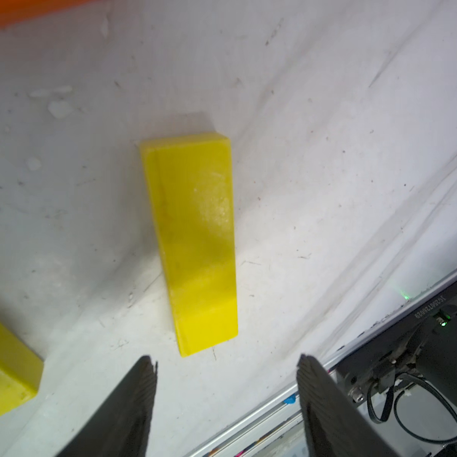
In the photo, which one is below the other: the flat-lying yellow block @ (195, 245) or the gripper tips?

The gripper tips.

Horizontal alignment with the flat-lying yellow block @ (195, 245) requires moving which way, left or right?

Left.

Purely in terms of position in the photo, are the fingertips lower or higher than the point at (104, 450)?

Higher.

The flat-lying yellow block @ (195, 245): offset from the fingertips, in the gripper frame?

13 mm to the left, 38 mm up, 22 mm forward.

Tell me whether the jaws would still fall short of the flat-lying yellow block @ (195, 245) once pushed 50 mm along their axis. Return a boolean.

False

